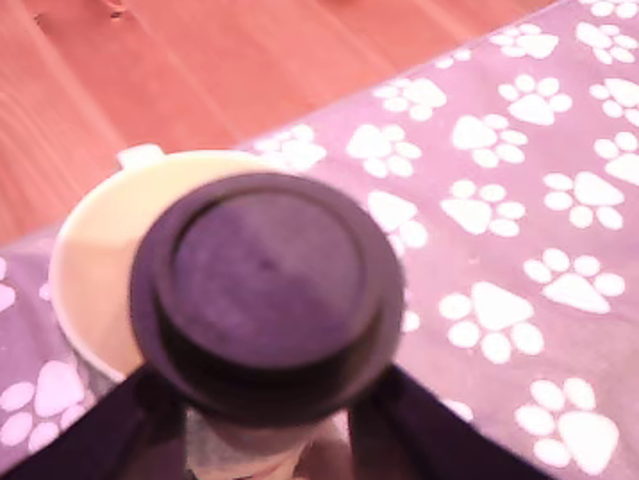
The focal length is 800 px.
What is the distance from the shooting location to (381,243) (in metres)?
0.107

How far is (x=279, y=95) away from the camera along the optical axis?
0.376 meters

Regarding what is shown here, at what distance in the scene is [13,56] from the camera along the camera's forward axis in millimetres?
378

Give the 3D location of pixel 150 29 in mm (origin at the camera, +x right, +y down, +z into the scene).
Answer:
(-86, -108, 401)

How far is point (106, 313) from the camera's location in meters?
0.208

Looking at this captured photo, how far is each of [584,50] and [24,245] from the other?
11.25 inches

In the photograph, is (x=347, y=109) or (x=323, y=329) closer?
(x=323, y=329)

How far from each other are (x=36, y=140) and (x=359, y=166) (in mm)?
142

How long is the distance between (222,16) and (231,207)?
1.077 ft

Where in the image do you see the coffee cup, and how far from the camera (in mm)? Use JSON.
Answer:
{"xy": [100, 270], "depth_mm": 221}

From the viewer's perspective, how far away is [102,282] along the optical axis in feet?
0.717

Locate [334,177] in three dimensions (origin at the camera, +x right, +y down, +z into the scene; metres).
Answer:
(0.006, -0.026, 0.341)

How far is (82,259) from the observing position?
0.215 metres

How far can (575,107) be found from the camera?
0.385 meters

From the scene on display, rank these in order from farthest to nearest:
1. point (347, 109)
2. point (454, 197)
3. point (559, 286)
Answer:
point (347, 109) > point (454, 197) > point (559, 286)

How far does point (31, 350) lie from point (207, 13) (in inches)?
8.52

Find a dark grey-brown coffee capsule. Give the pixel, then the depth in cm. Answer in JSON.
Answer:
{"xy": [265, 288], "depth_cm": 9.9}

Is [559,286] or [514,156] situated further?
[514,156]

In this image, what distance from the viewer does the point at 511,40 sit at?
0.416 meters
